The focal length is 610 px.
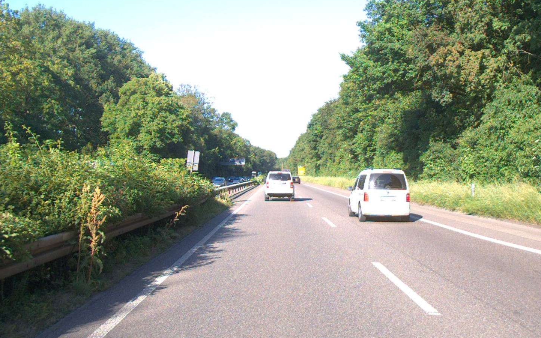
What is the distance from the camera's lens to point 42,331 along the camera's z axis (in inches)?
235

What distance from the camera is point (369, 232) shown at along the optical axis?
16.2m

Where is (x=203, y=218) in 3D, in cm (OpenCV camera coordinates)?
(-221, 158, 2023)

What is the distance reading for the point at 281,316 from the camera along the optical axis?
6.52 meters

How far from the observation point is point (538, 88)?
30580 millimetres

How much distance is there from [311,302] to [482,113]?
1287 inches

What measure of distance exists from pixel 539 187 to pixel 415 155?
29849mm

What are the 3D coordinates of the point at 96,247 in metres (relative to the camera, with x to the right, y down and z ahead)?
(-2.57, 1.12, 9.07)

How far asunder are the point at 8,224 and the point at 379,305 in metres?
4.11

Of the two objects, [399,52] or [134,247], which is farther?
[399,52]

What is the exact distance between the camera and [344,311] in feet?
22.2

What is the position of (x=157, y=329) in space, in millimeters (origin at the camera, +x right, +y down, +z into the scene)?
(-1109, 1508, 5989)

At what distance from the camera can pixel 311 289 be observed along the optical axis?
8057 mm

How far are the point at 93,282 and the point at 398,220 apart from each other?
14.1m

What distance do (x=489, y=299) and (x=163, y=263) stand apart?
17.6ft

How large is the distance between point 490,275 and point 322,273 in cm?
262

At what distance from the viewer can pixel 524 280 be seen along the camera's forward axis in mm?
8994

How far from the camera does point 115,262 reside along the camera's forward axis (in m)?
9.76

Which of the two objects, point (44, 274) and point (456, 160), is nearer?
point (44, 274)

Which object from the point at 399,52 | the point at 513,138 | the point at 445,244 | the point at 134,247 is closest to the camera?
the point at 134,247

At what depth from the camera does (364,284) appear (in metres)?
8.43

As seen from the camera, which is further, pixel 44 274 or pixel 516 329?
pixel 44 274

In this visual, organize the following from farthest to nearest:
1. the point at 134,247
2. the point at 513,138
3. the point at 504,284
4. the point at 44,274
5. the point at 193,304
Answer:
1. the point at 513,138
2. the point at 134,247
3. the point at 504,284
4. the point at 44,274
5. the point at 193,304
